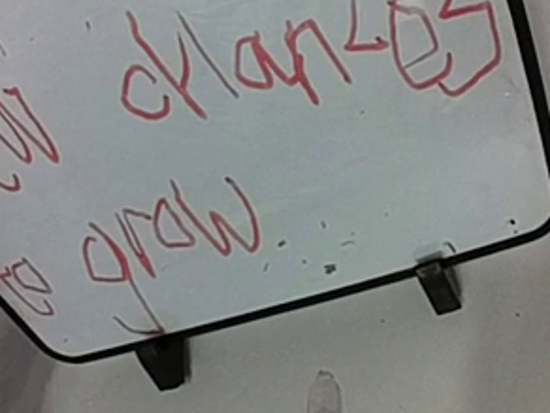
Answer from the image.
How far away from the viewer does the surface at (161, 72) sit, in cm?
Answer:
24.6 centimetres.
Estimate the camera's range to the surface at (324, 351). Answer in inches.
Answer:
13.1 inches.
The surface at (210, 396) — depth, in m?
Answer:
0.347 metres.
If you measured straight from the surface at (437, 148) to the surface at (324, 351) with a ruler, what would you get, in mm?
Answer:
128 millimetres.
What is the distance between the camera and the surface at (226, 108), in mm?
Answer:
255 millimetres.
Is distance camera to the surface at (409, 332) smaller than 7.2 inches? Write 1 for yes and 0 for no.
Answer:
0
